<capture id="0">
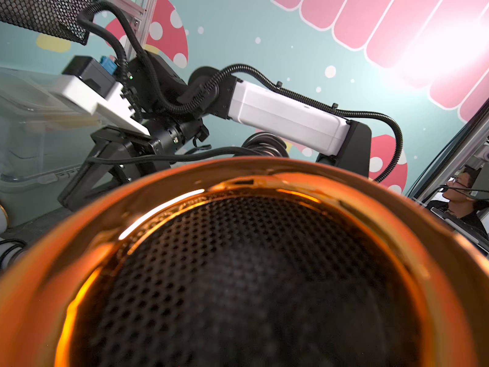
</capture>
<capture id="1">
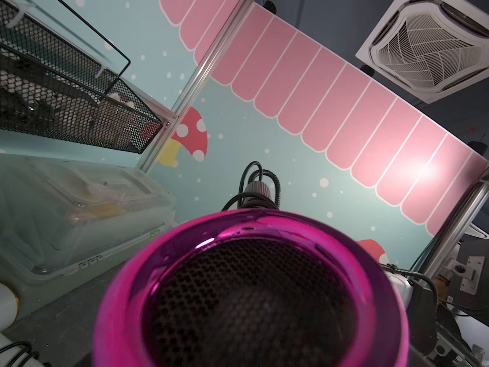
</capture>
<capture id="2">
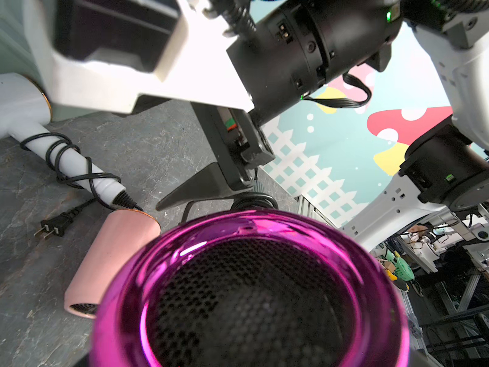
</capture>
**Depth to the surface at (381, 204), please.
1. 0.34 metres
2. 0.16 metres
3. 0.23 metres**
1.

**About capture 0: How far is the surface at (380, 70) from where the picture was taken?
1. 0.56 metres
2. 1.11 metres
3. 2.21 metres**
1.

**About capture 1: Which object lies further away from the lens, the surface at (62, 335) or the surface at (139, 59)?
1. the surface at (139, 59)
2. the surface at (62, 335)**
1.

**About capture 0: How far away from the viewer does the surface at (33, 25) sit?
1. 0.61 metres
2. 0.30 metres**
2.

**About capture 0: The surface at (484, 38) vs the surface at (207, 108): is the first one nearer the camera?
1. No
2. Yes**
1.

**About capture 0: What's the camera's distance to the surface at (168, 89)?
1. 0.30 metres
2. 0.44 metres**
1.

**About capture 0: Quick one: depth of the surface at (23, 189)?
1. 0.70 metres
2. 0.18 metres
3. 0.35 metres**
3.

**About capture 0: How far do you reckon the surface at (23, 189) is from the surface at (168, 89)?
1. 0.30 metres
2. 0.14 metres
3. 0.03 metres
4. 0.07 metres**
1.

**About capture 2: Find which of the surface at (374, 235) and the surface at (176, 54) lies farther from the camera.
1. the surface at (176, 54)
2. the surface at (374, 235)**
2.

